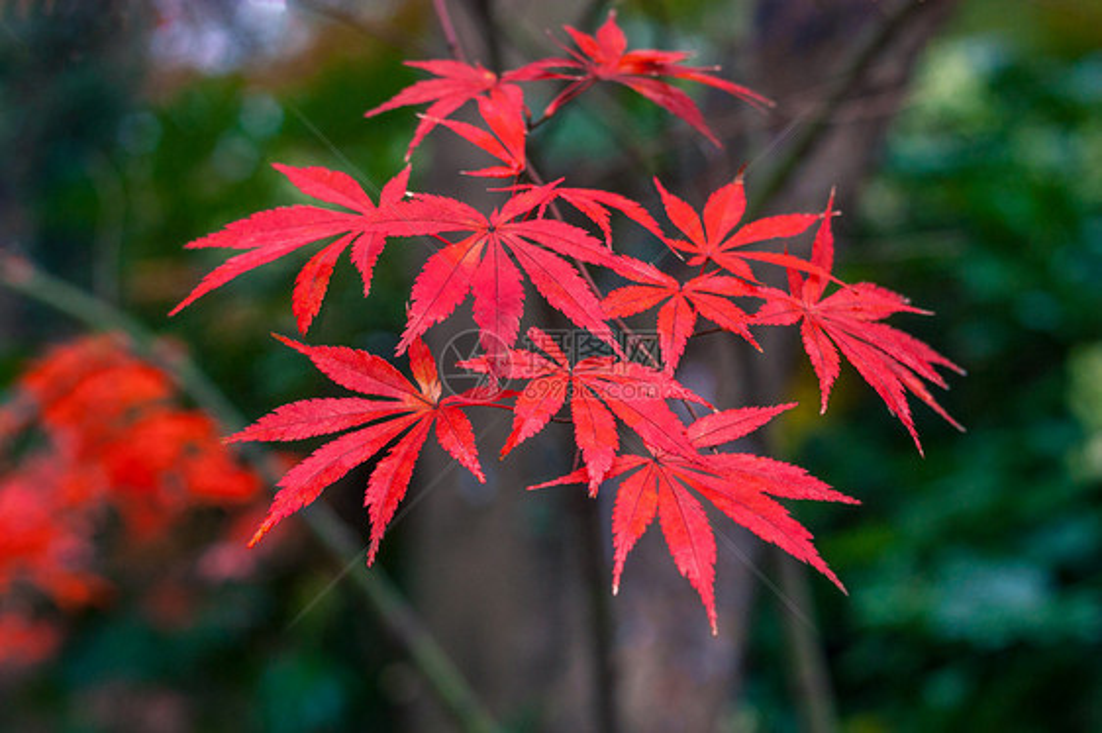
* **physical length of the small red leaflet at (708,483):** 6.8 centimeters.
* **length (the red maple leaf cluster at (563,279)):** 16.5 centimeters.
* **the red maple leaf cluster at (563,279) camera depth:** 22.5 centimeters.
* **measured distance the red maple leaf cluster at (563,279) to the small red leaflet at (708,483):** 5.5 centimeters.
